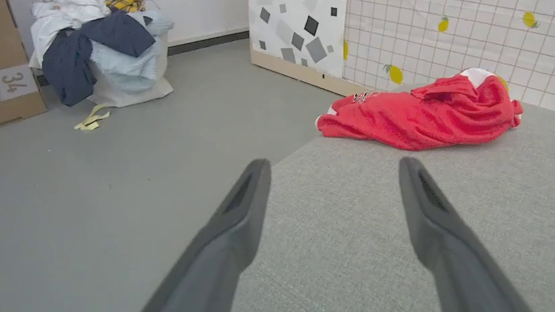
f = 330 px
> Would panning the wrist camera slightly left bring the garment @ x=458, y=111 nearer the image centre?
no
> After mirroring the image top-to-bottom, is the garment @ x=458, y=111 on the right or left side?
right
